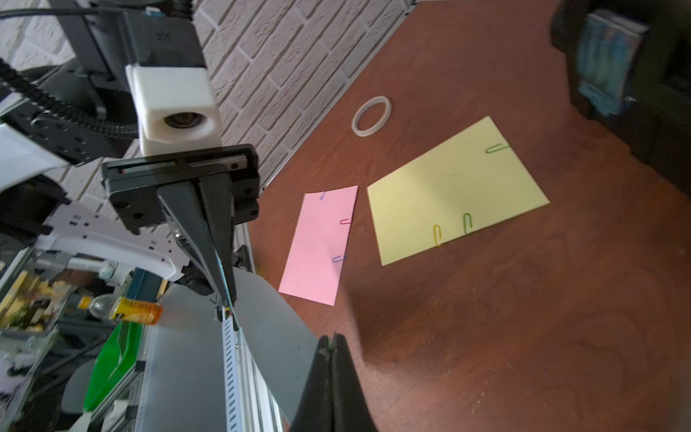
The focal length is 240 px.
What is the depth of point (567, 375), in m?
0.210
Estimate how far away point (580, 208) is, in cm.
24.9
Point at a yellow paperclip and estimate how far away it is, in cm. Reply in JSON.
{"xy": [438, 236], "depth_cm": 33.1}
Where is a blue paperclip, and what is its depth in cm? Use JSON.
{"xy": [339, 258], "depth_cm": 42.7}
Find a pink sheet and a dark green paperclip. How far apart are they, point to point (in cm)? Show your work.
Pink sheet: at (321, 243), depth ≈ 47.0 cm
Dark green paperclip: at (466, 224), depth ≈ 31.4 cm
Offset in the image plane ≈ 20.2 cm
Depth offset = 47.0 - 31.4 = 15.6 cm
Distance = √(offset in the image plane² + depth offset²) = √(20.2² + 15.6²) = 25.5 cm
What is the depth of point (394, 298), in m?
0.335
